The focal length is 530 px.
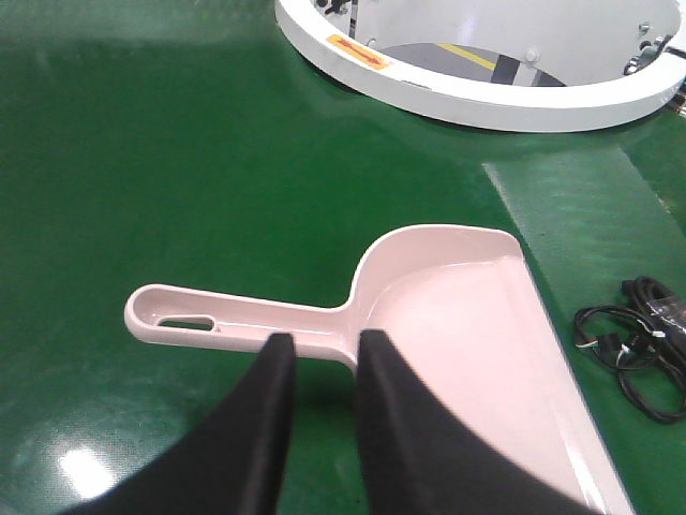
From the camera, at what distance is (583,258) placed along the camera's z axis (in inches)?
17.65

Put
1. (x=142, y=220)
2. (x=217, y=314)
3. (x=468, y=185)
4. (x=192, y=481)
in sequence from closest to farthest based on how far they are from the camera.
(x=192, y=481) < (x=217, y=314) < (x=142, y=220) < (x=468, y=185)

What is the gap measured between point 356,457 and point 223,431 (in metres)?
0.272

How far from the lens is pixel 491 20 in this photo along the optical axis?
1.014 meters

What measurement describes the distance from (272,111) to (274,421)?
1.683 ft

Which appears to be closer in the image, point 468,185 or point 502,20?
point 468,185

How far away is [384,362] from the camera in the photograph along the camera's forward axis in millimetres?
99

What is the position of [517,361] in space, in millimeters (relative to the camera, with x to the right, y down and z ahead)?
(133, 88, 370)

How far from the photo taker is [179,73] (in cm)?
60.3

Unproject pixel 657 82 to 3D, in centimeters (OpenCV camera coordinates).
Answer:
(36.8, -16.9, 58.9)

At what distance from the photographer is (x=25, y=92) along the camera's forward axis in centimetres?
55.9

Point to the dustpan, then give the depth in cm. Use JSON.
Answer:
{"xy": [461, 311], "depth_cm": 39.7}

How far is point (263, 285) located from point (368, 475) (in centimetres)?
30.9

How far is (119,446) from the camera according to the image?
31.9cm

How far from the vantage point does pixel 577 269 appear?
438 mm

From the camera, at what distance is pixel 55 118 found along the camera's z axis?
0.532m

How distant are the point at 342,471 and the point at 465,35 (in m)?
0.932

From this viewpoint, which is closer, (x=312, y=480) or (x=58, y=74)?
(x=312, y=480)
